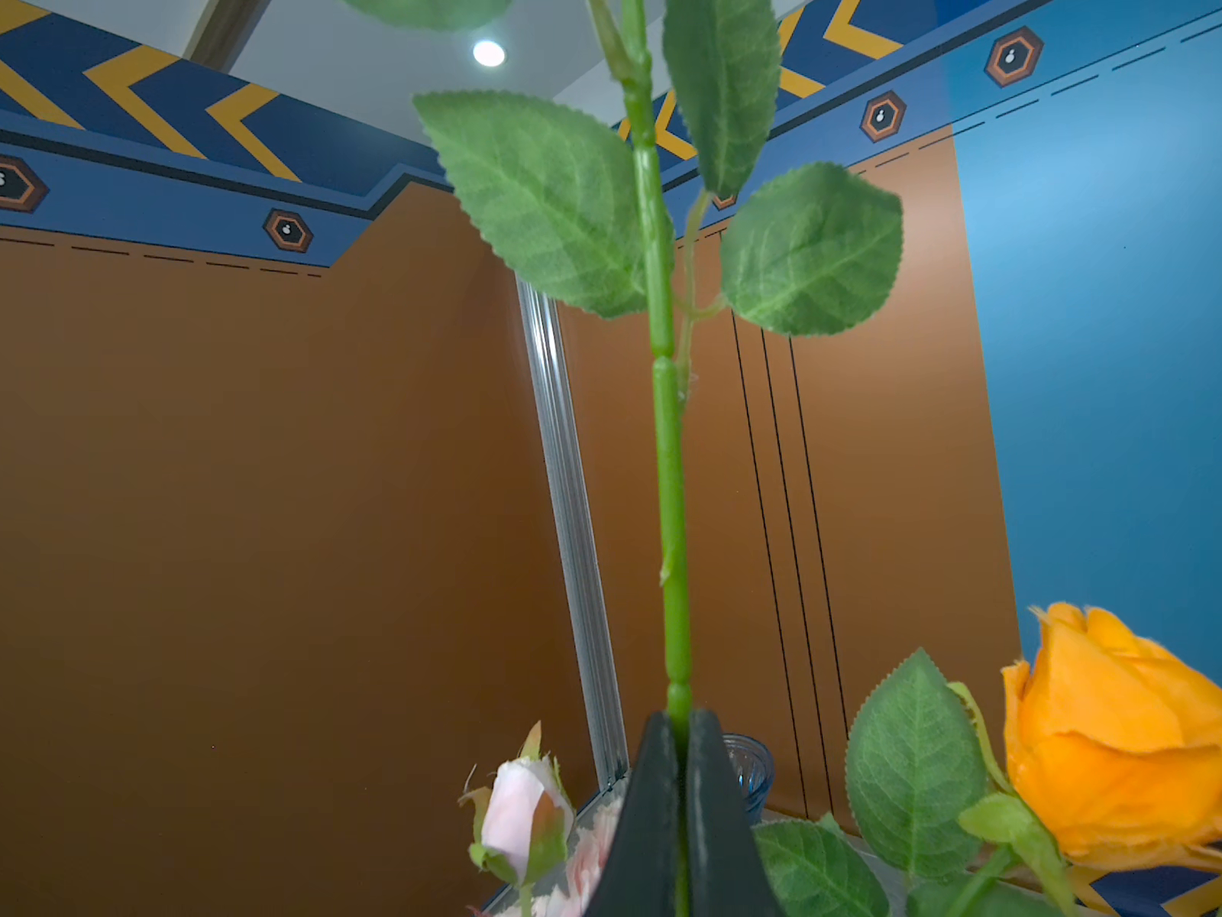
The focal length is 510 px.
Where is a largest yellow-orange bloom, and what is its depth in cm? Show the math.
Pixel: (1139, 759)
Edge pixels: (1081, 864), (1208, 680)
Size in the image = √((1208 − 1081)² + (864 − 680)²) = 224 px
True size ≈ 5.5 cm
Depth = focal length × true size / size in the image = 510 × 5.5 / 224 = 12.5 cm
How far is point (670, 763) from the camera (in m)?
0.078
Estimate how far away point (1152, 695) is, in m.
0.124
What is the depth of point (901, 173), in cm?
55.3
